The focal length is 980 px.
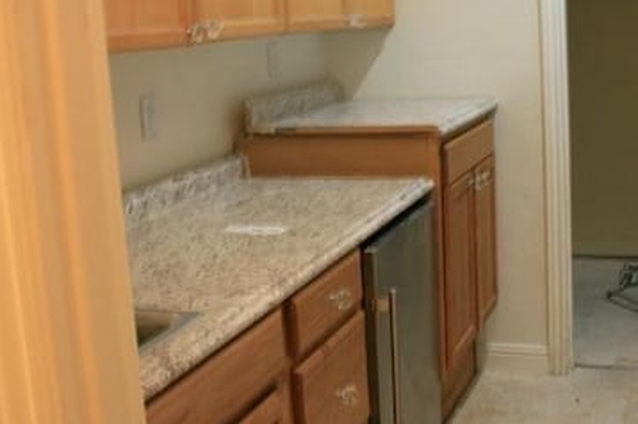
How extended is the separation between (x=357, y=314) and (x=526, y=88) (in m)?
1.53

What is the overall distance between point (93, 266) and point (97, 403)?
0.11 metres

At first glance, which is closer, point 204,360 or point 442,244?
point 204,360

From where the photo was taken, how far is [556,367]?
144 inches

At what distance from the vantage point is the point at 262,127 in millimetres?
3034

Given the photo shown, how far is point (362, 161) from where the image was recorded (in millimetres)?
2962

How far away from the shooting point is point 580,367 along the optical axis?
370cm

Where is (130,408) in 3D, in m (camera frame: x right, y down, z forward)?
(-0.16, 0.17, 0.86)

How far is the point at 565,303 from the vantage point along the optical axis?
11.9 feet

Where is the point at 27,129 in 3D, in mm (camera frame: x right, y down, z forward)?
(-217, -62, 741)

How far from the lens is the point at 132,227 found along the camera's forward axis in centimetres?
238

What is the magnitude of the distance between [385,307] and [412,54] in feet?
4.84

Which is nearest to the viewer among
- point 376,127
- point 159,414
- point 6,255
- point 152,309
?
point 6,255

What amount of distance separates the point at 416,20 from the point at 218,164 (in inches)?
44.1

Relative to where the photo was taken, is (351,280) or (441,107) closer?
(351,280)

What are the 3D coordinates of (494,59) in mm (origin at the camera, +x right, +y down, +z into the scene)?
(636, -552, 3515)

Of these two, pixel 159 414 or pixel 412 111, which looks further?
pixel 412 111

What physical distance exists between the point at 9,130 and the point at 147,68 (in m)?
1.87

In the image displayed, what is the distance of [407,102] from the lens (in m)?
3.60

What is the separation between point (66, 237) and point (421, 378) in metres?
2.07

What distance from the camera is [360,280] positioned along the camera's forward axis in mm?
2301

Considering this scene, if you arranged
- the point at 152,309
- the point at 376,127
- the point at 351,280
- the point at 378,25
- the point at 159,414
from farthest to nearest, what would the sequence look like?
the point at 378,25 → the point at 376,127 → the point at 351,280 → the point at 152,309 → the point at 159,414

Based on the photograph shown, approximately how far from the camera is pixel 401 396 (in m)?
2.57
